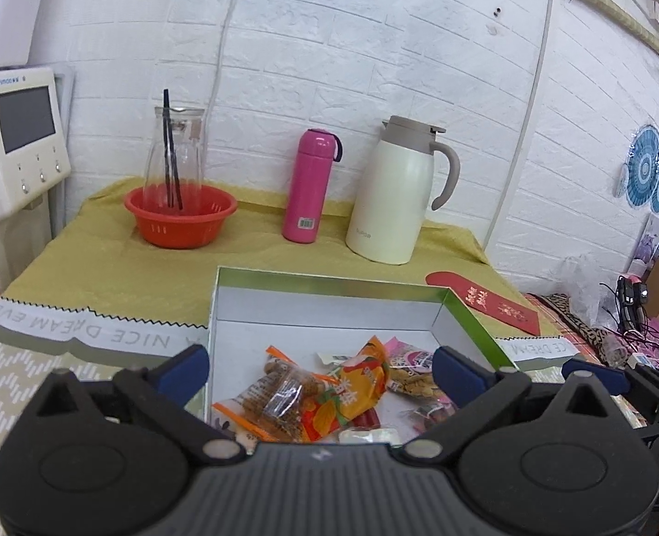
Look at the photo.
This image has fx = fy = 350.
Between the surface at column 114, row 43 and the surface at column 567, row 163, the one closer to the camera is the surface at column 114, row 43.
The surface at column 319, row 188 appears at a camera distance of 582 millimetres.
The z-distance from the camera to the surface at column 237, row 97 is 545 millimetres.
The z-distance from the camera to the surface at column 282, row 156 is 615 millimetres.
